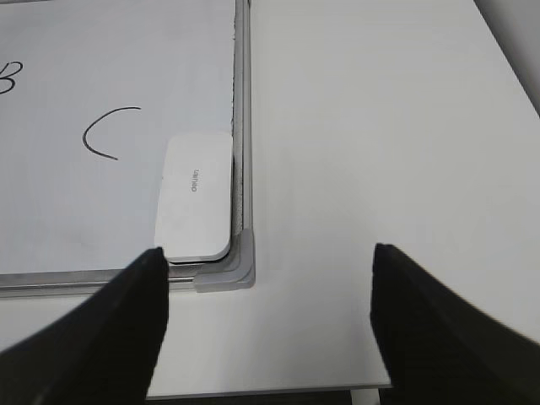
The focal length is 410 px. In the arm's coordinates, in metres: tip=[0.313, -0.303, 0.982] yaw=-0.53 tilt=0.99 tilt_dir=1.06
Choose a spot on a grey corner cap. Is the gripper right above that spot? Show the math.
Grey corner cap: at (233, 274)
Going straight down, the gripper lands at: (270, 376)
Offset right in the image ≈ -0.028 m
Offset up in the image ≈ 0.072 m
Image right, in the arm's axes = (cos(yaw), sin(yaw)) = (cos(-0.53), sin(-0.53)) = (0.863, -0.506)
Image up, in the arm's axes = (-sin(yaw), cos(yaw)) = (0.506, 0.863)
Move = offset right · image right + offset up · image up = -0.028 · (0.863, -0.506) + 0.072 · (0.506, 0.863) = (0.012, 0.076) m
Goal = tip + move = (0.313, -0.303) + (0.012, 0.076) = (0.325, -0.227) m
Distance to move = √(0.012² + 0.076²) = 0.077 m
Lined up (within 0.02 m)? 0.077 ≥ 0.02, so no
